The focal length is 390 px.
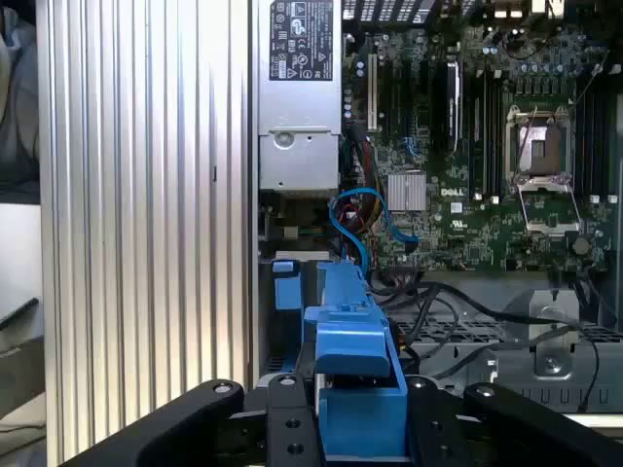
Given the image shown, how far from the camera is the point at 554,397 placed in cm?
37.6

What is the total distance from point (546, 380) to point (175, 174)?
459 mm

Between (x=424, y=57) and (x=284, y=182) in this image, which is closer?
(x=284, y=182)

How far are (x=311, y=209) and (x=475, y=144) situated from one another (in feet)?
0.654

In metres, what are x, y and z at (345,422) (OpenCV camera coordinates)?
(0.010, 0.052, 0.107)

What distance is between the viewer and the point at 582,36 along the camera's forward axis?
1.452ft

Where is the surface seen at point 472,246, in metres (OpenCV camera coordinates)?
(0.190, 0.009, 0.452)

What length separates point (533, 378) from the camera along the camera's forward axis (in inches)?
14.80

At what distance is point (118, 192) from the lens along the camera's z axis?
0.466 metres

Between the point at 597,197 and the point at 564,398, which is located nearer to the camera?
the point at 564,398

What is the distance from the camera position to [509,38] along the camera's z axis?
435 mm

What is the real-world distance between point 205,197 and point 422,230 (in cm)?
26.1

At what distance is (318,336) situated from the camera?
12.0cm

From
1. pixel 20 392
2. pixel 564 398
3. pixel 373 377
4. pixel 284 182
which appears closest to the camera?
pixel 373 377

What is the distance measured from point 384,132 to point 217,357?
33.4 centimetres

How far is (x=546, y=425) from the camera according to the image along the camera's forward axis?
95 millimetres

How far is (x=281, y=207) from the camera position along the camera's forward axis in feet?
1.180
